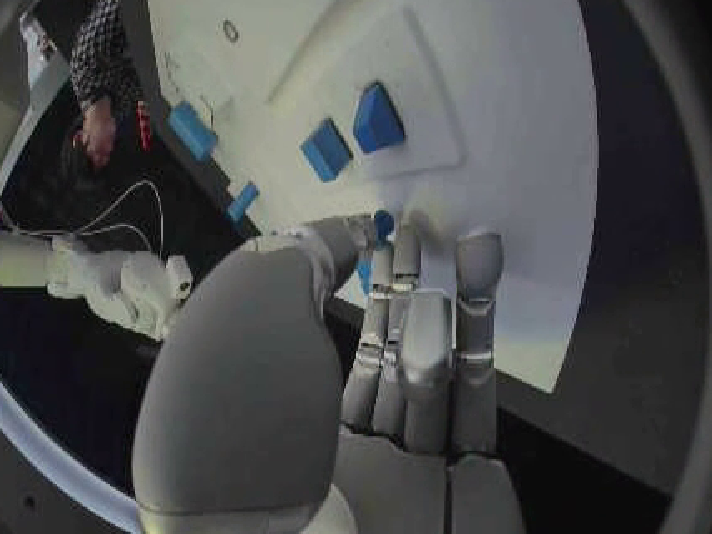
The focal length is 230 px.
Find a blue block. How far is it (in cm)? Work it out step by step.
Position in the image: (376, 125)
Endpoints: (362, 97), (386, 146)
Size in pixels = sqrt((386 - 362)^2 + (146 - 97)^2) = 55 px
Real size: about 1.9 cm
Depth = focal length * real size / size in pixels = 230 * 1.9 / 55 = 7.9 cm
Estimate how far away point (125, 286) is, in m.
0.259
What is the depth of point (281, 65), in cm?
9.5
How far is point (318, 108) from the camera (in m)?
0.104
